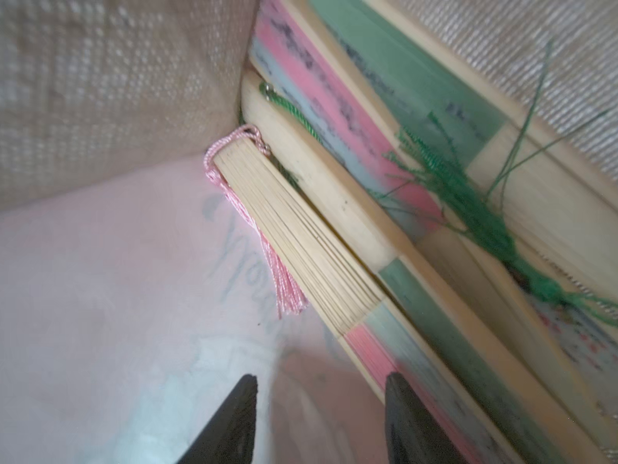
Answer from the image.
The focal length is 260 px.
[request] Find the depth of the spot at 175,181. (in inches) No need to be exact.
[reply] Roughly 5 inches
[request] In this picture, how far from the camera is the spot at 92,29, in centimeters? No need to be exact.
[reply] Roughly 7 centimeters
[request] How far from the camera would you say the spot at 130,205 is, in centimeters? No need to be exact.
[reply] Roughly 12 centimeters
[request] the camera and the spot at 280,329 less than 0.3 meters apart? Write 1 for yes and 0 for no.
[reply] 1
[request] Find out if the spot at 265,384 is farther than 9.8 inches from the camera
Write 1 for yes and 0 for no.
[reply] 0
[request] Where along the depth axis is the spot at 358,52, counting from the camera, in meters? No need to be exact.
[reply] Roughly 0.10 meters
